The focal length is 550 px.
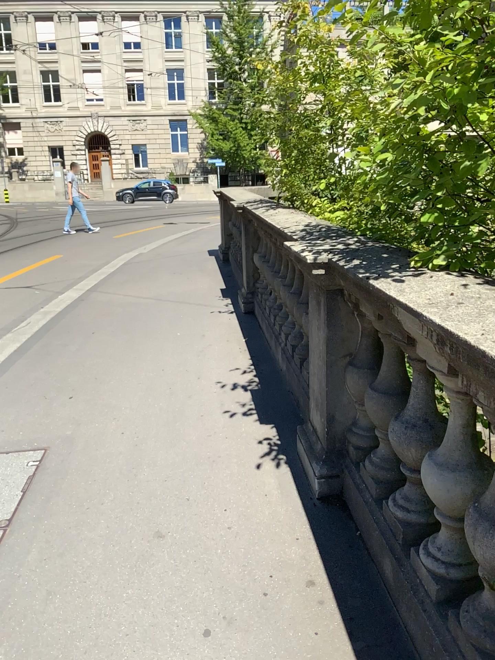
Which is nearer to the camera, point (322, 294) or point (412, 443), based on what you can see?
point (412, 443)

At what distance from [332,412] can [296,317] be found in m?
1.05

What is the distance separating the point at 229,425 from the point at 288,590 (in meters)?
1.32

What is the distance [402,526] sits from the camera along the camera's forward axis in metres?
1.79

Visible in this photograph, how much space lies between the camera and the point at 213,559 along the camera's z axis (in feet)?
6.68

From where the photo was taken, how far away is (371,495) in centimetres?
204

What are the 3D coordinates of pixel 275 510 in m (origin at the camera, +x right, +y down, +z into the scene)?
(0.11, 0.76, 2.31)

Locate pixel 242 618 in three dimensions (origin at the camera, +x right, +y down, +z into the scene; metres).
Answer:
(-0.02, 0.93, 1.76)

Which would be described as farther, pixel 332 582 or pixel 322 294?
pixel 322 294

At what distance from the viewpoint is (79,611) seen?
1830 millimetres

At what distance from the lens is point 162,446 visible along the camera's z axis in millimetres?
2906

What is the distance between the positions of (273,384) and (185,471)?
1.21 metres

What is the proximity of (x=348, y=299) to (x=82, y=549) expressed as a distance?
1.43 metres

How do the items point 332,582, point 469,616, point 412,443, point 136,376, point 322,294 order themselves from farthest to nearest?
point 136,376
point 322,294
point 332,582
point 412,443
point 469,616

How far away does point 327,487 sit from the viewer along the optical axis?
233 cm

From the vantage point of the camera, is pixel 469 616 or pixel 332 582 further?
pixel 332 582

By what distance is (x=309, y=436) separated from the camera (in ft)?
8.59

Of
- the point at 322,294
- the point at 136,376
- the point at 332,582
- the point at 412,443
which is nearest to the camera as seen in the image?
the point at 412,443

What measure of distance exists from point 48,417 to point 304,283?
5.85 ft

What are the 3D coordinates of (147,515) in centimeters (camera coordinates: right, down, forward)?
(-43, 78, 231)

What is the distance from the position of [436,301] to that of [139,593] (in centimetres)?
139

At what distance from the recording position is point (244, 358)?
426 cm

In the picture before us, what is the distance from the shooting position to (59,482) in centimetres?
262
